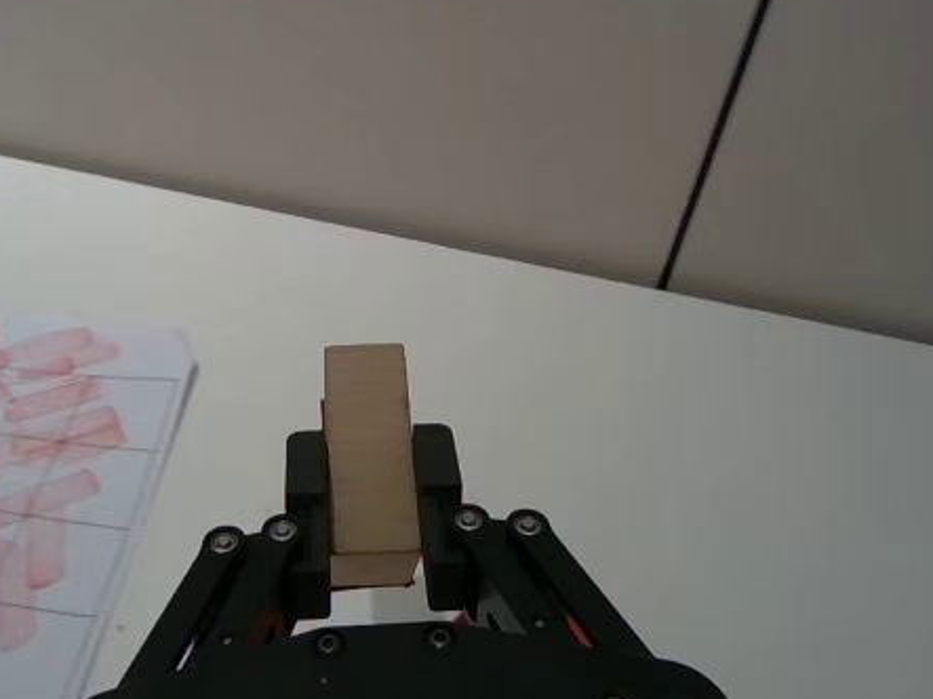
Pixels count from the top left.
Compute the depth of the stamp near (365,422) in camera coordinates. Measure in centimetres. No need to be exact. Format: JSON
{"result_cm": 17}
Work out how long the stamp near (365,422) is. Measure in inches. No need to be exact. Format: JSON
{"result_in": 2}
